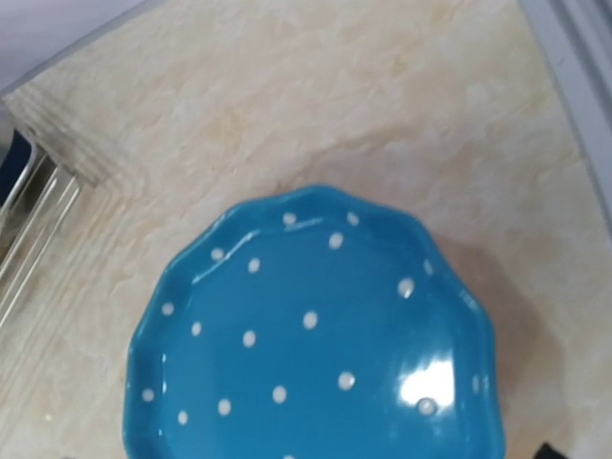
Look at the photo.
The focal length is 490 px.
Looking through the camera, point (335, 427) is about 20.4 centimeters away.
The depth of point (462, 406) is 17.7 centimeters.
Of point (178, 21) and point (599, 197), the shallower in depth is point (599, 197).
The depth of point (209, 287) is 26.4 centimeters.
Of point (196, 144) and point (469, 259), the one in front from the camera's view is point (469, 259).
